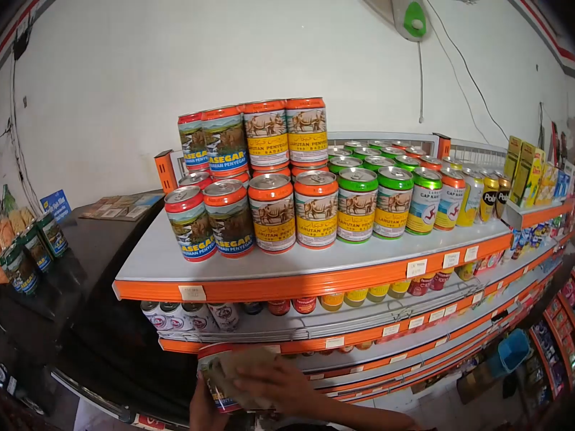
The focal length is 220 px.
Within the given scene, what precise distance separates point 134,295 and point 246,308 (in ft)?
0.814

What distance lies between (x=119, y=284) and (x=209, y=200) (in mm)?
251

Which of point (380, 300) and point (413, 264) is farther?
point (380, 300)

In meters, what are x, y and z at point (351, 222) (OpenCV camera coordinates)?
(0.098, 0.010, 0.328)

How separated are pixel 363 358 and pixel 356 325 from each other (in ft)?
0.877

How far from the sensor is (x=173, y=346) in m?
0.403

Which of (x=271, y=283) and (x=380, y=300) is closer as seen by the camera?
(x=271, y=283)

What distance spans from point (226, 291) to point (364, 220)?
0.773 feet

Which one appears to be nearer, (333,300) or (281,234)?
(281,234)

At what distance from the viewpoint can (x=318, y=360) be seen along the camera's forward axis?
0.576 m

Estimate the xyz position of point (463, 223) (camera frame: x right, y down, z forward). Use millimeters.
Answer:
(363, 12, 347)

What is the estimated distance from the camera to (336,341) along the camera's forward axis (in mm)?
410

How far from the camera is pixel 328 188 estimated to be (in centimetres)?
30.4

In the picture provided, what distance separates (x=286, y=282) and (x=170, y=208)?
0.660 ft

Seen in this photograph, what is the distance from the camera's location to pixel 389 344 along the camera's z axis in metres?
0.574

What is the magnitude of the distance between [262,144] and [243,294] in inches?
9.01

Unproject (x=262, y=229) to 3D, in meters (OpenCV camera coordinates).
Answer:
(-0.036, 0.020, 0.323)

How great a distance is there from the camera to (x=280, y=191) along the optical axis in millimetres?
300

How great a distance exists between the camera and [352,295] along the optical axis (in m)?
0.446

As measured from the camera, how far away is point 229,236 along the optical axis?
0.315 m

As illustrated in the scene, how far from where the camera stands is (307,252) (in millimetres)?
343
